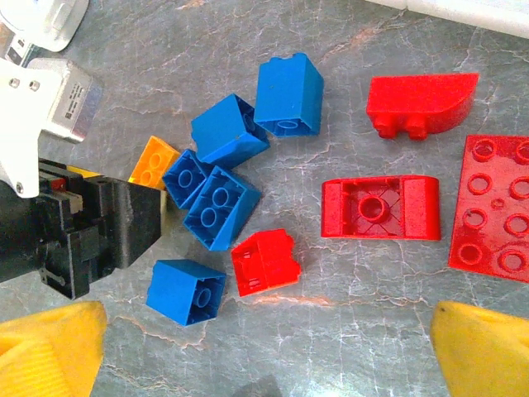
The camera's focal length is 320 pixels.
If I stand where the camera is, which way do I move my hand to go from the blue lego seen at (x=186, y=289) to the studded blue plastic brick seen at (x=289, y=101), left or right?
Right
Sorting the studded blue plastic brick seen at (x=289, y=101) and the blue lego seen at (x=186, y=289) by pixel x in ascending order, which comes first, the studded blue plastic brick seen at (x=289, y=101) or the blue lego seen at (x=186, y=289)?
The blue lego
